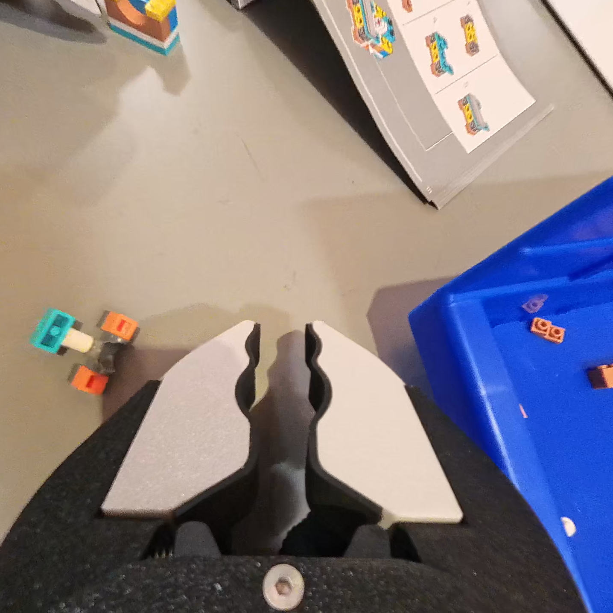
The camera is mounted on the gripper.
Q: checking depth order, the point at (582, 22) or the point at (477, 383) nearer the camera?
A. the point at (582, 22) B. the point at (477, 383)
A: B
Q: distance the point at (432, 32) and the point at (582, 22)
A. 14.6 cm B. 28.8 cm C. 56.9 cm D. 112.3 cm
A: A
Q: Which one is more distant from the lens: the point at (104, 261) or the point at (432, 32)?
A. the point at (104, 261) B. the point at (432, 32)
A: B
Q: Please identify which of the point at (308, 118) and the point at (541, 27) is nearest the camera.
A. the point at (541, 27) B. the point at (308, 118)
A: B
